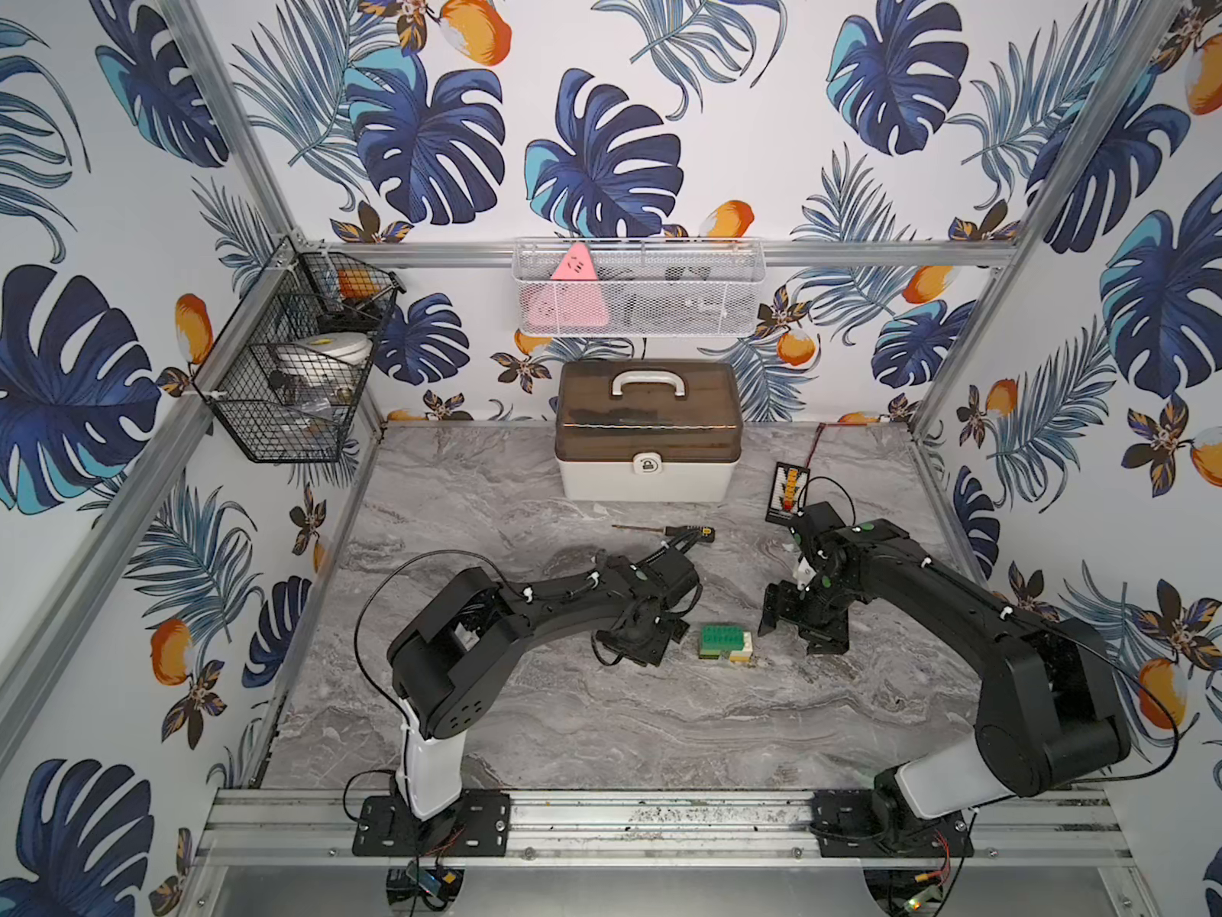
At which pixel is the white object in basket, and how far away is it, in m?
(337, 351), 0.816 m
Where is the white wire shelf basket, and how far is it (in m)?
(644, 287), 0.954 m
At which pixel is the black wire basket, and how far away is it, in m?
(288, 380), 0.956 m
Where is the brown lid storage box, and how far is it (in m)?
(625, 431), 0.945 m
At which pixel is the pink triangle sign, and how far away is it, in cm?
(573, 291), 94.6 cm
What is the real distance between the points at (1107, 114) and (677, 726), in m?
1.04
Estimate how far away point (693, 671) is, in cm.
89.9
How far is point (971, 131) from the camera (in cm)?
81.9
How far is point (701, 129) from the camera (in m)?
0.82
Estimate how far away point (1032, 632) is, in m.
0.47
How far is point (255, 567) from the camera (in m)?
0.86
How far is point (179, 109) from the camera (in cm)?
72.3
